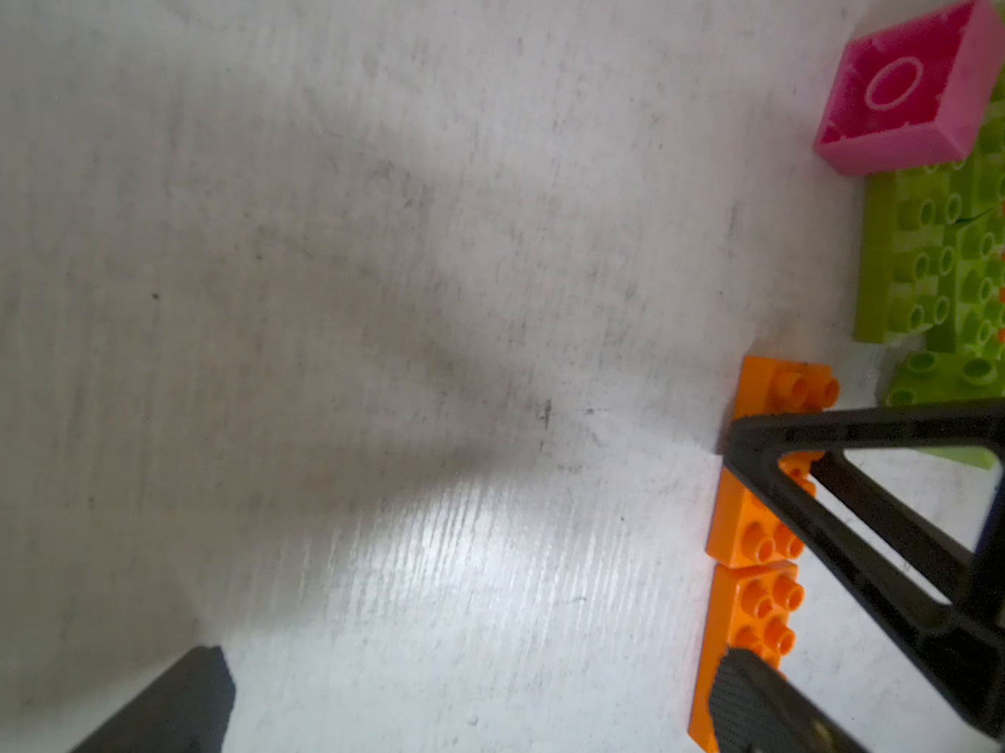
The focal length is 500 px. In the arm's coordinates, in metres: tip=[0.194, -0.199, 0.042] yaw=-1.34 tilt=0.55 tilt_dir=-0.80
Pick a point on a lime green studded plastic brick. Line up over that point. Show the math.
Lime green studded plastic brick: pixel (910, 203)
Spot straight below the gripper: (412, 589)
Offset right in the image ≈ 0.165 m
Offset up in the image ≈ 0.092 m
Image right, in the arm's axes = (cos(yaw), sin(yaw)) = (cos(-1.34), sin(-1.34)) = (0.229, -0.973)
Image up, in the arm's axes = (-sin(yaw), cos(yaw)) = (0.973, 0.229)
Move = offset right × image right + offset up × image up = 0.165 × (0.229, -0.973) + 0.092 × (0.973, 0.229) = (0.127, -0.139) m
Target = tip + move = (0.194, -0.199) + (0.127, -0.139) = (0.321, -0.338) m
Distance to move = √(0.127² + (-0.139)²) = 0.188 m
Lined up already (within 0.02 m)? 0.188 ≥ 0.02, so no
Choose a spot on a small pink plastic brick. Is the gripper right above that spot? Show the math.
Small pink plastic brick: pixel (915, 79)
Spot straight below the gripper: (412, 589)
Offset right in the image ≈ 0.137 m
Offset up in the image ≈ 0.119 m
Image right, in the arm's axes = (cos(yaw), sin(yaw)) = (cos(-1.34), sin(-1.34)) = (0.229, -0.973)
Image up, in the arm's axes = (-sin(yaw), cos(yaw)) = (0.973, 0.229)
Move = offset right × image right + offset up × image up = 0.137 × (0.229, -0.973) + 0.119 × (0.973, 0.229) = (0.147, -0.106) m
Target = tip + move = (0.194, -0.199) + (0.147, -0.106) = (0.341, -0.305) m
Distance to move = √(0.147² + (-0.106)²) = 0.181 m
Lined up (within 0.02 m)? 0.181 ≥ 0.02, so no
